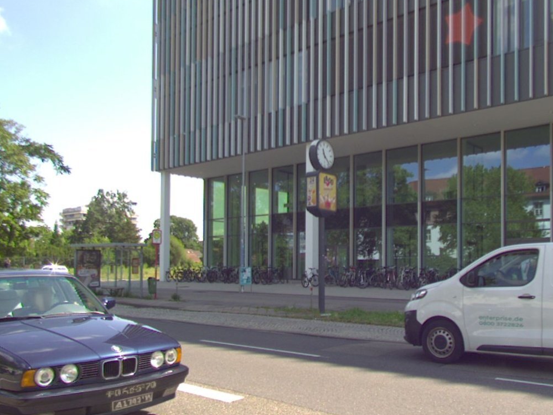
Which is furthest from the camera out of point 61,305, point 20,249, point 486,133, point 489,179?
point 489,179

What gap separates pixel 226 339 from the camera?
11.1m

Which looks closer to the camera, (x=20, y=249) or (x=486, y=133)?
(x=486, y=133)

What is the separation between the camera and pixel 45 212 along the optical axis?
155ft

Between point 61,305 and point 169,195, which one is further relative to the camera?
point 169,195

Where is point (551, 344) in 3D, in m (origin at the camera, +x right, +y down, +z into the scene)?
(3.85, 1.86, 7.43)

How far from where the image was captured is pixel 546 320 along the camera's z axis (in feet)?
24.5

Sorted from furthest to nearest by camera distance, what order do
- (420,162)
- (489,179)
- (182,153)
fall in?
(489,179)
(182,153)
(420,162)

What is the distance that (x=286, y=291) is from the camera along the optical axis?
2888 cm

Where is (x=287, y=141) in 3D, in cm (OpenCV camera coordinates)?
(67, -371, 3249)

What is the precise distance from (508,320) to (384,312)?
8.64 metres

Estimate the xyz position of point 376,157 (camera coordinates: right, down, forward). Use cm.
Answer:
(630, -305, 3463)

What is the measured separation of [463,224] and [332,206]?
15101 mm

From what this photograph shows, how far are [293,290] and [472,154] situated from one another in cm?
1398

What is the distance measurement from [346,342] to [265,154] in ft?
81.3

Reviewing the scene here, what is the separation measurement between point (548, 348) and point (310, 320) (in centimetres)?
905

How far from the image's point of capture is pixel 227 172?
134 feet

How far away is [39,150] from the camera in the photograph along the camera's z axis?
1705 inches

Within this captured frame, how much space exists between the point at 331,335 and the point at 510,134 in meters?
20.6

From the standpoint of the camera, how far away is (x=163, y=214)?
41.5 metres

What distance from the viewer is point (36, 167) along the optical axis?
149 feet

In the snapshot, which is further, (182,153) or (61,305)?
(182,153)

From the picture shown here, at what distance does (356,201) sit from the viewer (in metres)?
35.0
